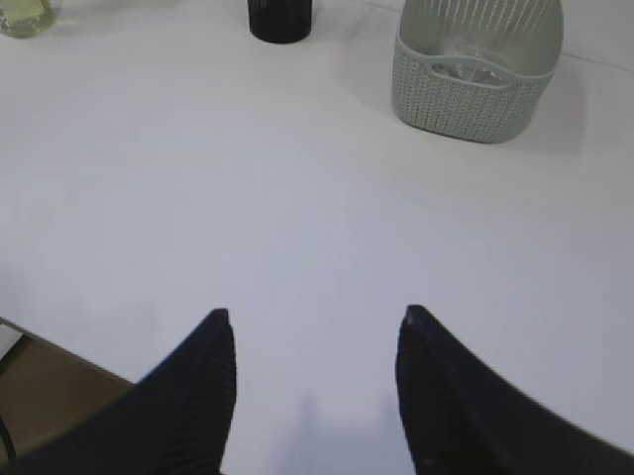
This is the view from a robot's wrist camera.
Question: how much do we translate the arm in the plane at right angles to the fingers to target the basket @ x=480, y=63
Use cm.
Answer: right: 15.1; up: 2.0

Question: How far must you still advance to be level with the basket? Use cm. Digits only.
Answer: 33.8

